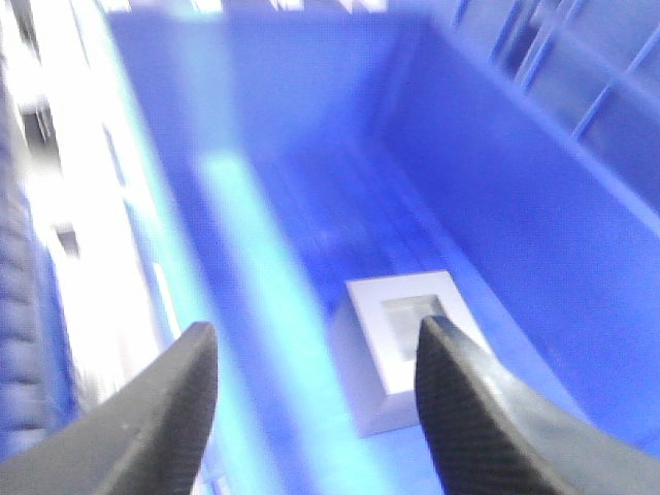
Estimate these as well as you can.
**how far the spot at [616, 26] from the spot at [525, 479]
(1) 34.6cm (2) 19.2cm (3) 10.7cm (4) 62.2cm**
(4) 62.2cm

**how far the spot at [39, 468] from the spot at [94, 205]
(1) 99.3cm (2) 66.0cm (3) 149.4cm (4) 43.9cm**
(4) 43.9cm

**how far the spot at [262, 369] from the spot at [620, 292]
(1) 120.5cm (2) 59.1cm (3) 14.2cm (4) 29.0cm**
(4) 29.0cm

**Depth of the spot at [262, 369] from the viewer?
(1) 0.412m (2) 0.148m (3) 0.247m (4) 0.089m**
(1) 0.412m

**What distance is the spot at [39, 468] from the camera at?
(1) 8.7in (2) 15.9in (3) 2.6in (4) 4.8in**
(3) 2.6in

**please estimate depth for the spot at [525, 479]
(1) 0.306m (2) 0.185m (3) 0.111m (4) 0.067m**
(4) 0.067m

